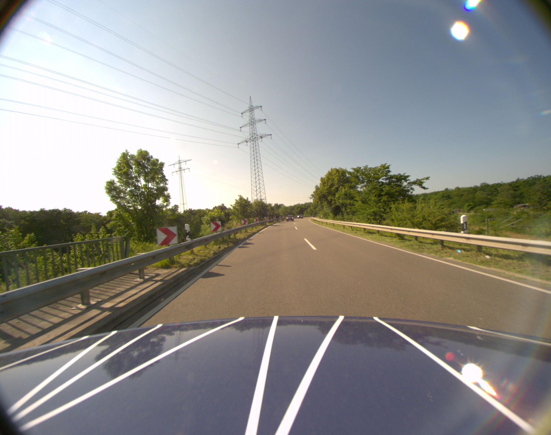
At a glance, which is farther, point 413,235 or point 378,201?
point 378,201

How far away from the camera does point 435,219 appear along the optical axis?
1368cm

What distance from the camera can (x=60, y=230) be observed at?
6938 centimetres

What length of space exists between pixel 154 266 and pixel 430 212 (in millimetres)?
15660

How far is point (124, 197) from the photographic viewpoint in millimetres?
13737

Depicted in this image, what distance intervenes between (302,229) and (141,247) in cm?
1423

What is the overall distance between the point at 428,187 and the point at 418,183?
1.53 metres

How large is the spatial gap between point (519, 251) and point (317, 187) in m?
31.5

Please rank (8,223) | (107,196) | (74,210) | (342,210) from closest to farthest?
(107,196)
(342,210)
(8,223)
(74,210)

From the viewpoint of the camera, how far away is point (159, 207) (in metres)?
13.5

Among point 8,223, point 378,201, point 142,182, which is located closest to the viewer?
point 142,182

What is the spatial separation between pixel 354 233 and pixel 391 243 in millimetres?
4423

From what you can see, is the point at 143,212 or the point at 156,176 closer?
the point at 143,212

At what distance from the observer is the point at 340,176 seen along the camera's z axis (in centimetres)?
3155

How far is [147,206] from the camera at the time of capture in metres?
13.4

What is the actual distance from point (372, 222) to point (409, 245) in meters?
10.0

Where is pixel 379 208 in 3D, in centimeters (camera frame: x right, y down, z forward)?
(1013, -108, 1913)

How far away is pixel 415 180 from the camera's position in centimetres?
2047

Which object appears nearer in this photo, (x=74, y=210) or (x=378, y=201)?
(x=378, y=201)

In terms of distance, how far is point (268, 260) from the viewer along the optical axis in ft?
24.1

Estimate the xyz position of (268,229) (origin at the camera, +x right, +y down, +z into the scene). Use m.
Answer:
(-0.89, 1.08, 22.16)

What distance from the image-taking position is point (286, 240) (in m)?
12.1

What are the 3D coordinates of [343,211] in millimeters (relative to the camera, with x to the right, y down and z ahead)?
(10855, -1341, 31181)
